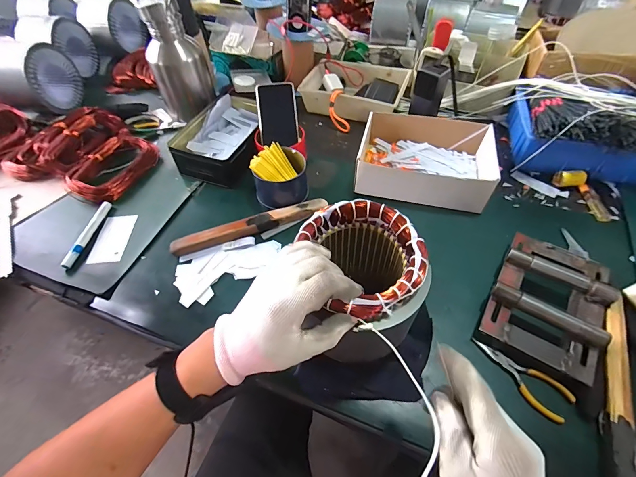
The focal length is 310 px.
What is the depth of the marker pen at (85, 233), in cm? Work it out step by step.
Opposite edges: (109, 202), (64, 268)
Physical size parallel to the image plane ≈ 14.3 cm
Size in the image = √((109 - 64)² + (268 - 202)²) = 80 px
Depth = focal length × physical size / size in the image = 310 × 14.3 / 80 = 55.4 cm
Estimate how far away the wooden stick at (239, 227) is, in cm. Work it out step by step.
Opposite edges: (169, 250), (327, 203)
Physical size parallel to the image plane ≈ 29.0 cm
Size in the image = √((327 - 169)² + (250 - 203)²) = 165 px
Depth = focal length × physical size / size in the image = 310 × 29.0 / 165 = 54.5 cm
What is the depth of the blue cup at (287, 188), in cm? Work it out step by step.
Opposite edges: (282, 147), (282, 207)
Physical size parallel to the image plane ≈ 11.4 cm
Size in the image = 207 - 147 = 60 px
Depth = focal length × physical size / size in the image = 310 × 11.4 / 60 = 58.9 cm
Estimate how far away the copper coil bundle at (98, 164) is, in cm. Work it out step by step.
Opposite edges: (79, 197), (145, 140)
Physical size parallel to the image plane ≈ 18.1 cm
Size in the image = √((145 - 79)² + (197 - 140)²) = 87 px
Depth = focal length × physical size / size in the image = 310 × 18.1 / 87 = 64.5 cm
